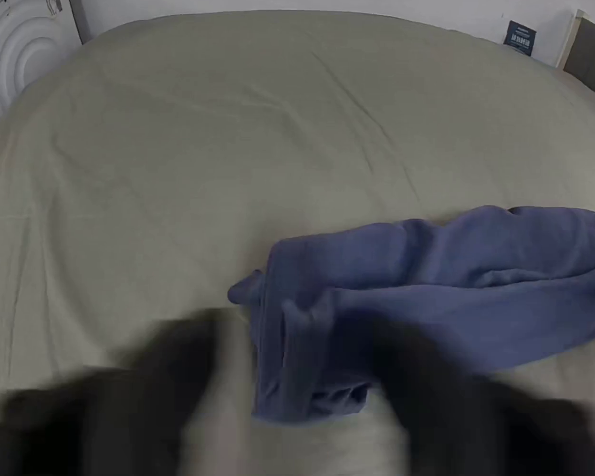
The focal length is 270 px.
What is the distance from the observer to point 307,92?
31.2 centimetres

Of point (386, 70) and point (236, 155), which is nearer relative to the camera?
point (236, 155)

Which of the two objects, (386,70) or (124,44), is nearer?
(386,70)

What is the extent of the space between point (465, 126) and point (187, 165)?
340 millimetres

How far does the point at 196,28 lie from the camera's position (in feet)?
1.766

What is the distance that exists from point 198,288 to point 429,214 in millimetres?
191

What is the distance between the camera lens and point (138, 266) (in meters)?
0.185

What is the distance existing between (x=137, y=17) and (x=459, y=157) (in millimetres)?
1210

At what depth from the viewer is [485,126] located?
0.967ft

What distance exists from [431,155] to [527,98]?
16.08 inches

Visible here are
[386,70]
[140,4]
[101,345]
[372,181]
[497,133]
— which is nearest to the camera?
[101,345]

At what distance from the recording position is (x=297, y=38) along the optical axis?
451 mm

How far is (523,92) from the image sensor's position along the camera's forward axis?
1.282ft

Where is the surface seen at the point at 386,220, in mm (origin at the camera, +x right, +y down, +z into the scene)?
(71, -13, 209)

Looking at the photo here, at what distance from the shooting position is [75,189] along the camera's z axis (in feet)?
0.732

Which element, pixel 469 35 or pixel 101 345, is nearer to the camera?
pixel 101 345

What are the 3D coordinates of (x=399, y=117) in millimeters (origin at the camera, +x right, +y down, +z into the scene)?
(124, -142, 288)

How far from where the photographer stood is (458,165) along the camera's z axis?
247 millimetres

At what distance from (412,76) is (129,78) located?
497mm

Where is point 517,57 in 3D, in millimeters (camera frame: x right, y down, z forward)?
(777, -591, 582)

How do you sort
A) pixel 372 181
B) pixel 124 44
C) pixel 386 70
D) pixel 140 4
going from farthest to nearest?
pixel 140 4
pixel 124 44
pixel 386 70
pixel 372 181

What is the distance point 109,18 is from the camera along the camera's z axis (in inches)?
26.42

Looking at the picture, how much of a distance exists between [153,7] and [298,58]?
847 mm
